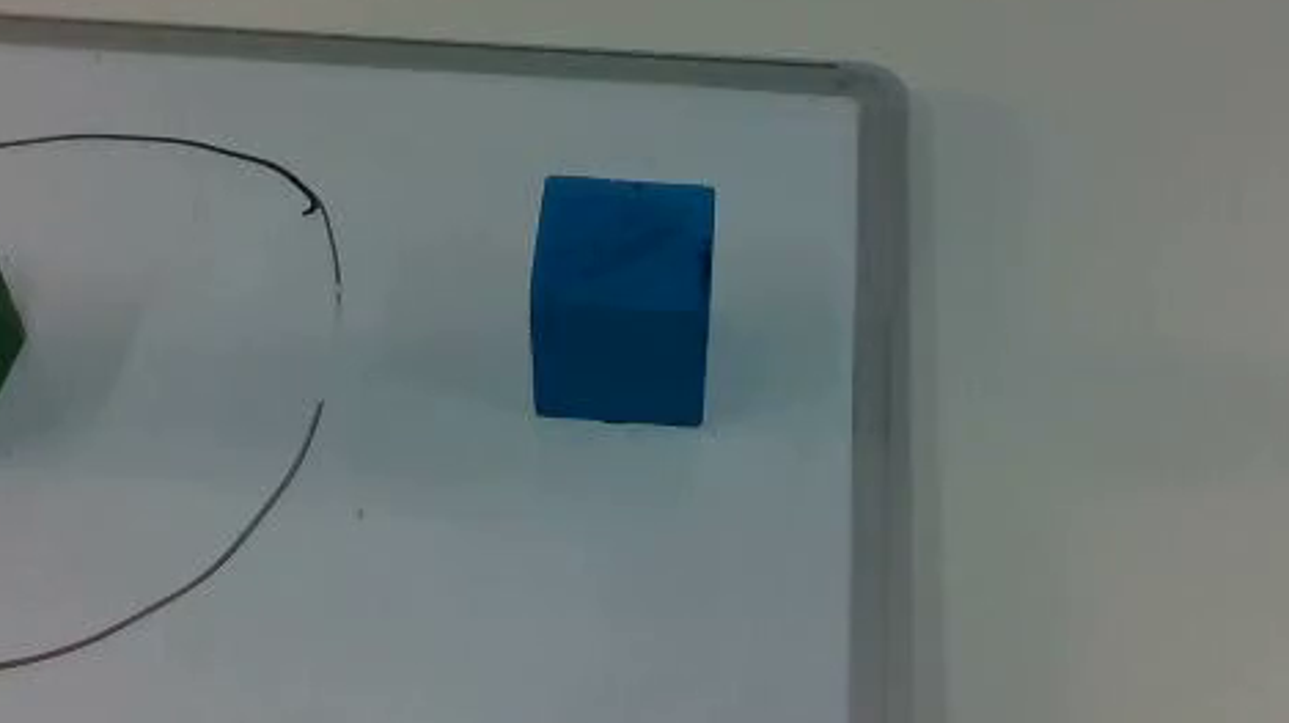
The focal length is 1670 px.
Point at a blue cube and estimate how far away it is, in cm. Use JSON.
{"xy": [628, 246], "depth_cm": 45.6}
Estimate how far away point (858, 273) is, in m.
0.519
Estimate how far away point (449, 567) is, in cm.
44.5
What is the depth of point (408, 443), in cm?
47.3
